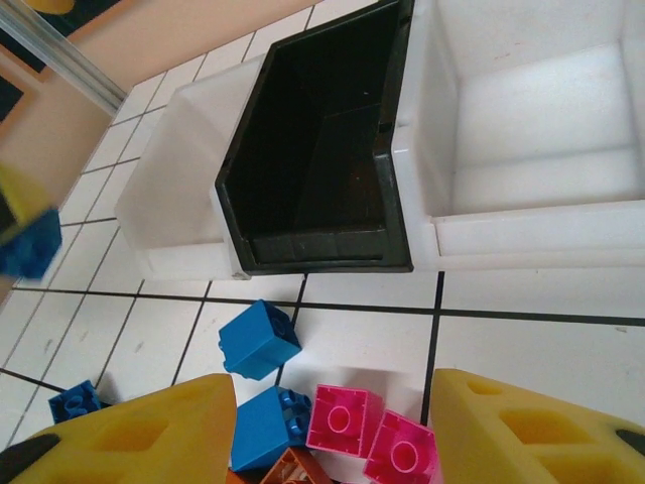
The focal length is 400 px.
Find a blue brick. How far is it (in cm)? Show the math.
Pixel: (258, 342)
Edge pixels: (225, 366), (288, 318)
Apparent size = sqrt((288 - 225)^2 + (366 - 318)^2) = 79 px
Physical size: about 5.1 cm
Distance from the camera = focal length * physical size / apparent size = 400 * 5.1 / 79 = 25.8 cm
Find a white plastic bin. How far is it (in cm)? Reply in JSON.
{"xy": [175, 234], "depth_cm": 34.9}
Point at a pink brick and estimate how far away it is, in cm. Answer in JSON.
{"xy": [346, 417], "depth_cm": 20.6}
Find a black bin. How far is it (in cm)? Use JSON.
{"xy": [307, 192], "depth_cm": 31.9}
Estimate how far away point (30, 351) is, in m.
0.448
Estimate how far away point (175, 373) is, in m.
0.314
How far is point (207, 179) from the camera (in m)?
0.386
